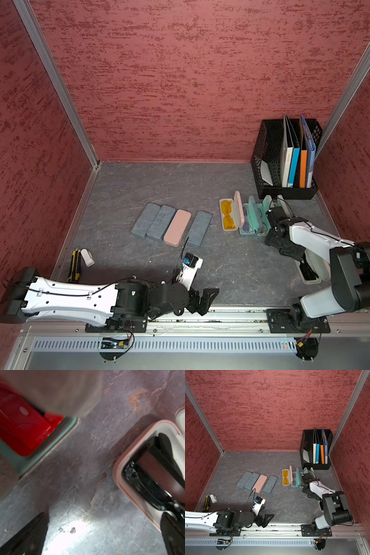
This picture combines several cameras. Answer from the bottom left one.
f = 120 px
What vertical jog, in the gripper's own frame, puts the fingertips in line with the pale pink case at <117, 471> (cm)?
up: 3.6
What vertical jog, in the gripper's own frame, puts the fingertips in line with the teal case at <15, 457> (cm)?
up: 4.9
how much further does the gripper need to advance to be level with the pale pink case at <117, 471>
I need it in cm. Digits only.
1.4
